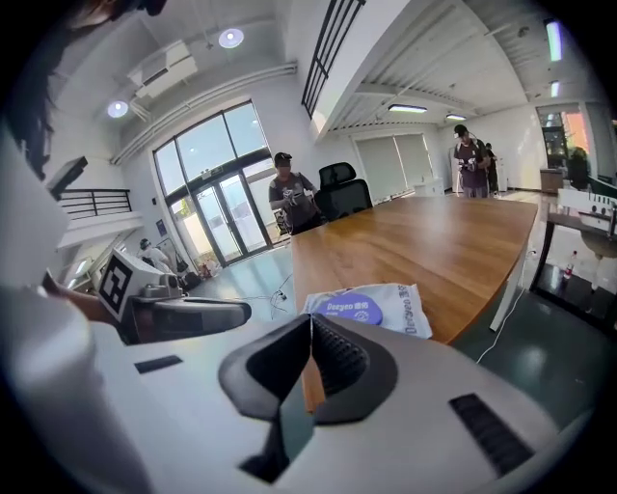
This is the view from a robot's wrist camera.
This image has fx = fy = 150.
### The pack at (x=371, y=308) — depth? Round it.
0.2 m from the camera.

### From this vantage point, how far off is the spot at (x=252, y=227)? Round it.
Around 4.2 m.

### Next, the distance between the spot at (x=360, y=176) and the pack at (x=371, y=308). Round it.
Looks like 4.4 m.

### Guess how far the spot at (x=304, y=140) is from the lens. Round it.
Looks like 3.4 m.

